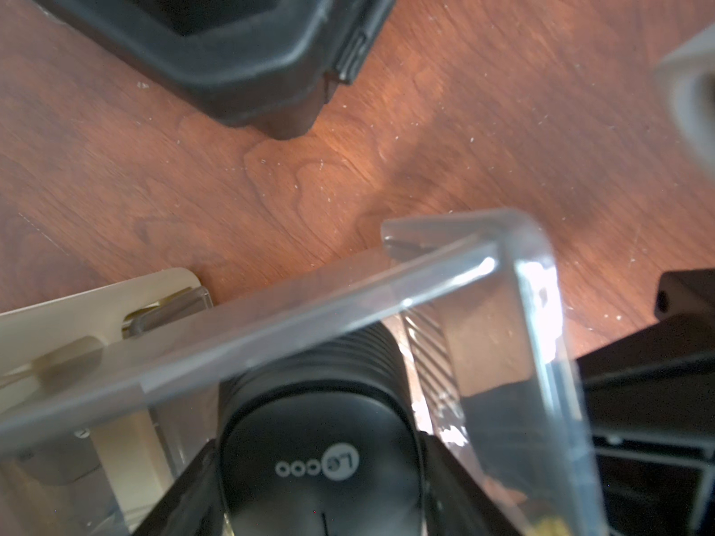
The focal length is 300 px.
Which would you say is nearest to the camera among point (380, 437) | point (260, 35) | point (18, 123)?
point (260, 35)

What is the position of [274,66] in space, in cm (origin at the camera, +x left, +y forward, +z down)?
(1.7, 6.1, -3.9)

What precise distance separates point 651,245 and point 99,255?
0.337 meters

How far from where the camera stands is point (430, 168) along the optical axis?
183mm

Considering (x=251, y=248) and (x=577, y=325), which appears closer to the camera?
(x=251, y=248)

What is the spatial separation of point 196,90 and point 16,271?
21.2 centimetres

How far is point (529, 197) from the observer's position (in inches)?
7.53

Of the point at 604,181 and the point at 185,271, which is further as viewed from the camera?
the point at 604,181

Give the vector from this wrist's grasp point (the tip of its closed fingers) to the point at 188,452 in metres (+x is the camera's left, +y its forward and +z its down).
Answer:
(0.062, 0.027, 0.021)

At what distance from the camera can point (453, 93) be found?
178 mm

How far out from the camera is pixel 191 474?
0.071 metres

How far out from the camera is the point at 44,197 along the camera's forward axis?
162 millimetres

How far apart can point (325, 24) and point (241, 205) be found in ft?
0.424

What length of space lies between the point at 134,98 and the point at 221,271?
0.104 metres

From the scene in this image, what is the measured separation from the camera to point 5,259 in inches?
6.46

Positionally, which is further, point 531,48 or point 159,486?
point 531,48

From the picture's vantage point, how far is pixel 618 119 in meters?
0.189

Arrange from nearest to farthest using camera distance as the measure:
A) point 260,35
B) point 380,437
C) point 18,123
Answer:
1. point 260,35
2. point 380,437
3. point 18,123

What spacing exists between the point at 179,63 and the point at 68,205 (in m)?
0.174

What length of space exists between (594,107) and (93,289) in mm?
314

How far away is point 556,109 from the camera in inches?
7.30

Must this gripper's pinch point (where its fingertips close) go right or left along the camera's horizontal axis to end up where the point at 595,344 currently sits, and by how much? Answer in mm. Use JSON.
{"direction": "right", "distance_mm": 160}

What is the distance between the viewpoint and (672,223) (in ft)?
0.660

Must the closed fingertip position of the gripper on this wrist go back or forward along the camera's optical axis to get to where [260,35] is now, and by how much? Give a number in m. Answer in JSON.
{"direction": "back", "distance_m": 0.033}

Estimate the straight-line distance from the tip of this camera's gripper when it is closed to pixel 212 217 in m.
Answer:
0.139

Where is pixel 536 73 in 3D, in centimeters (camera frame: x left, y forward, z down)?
(-9.7, 18.1, -10.0)

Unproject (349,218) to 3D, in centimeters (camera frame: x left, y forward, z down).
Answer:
(0.6, 18.2, -2.8)
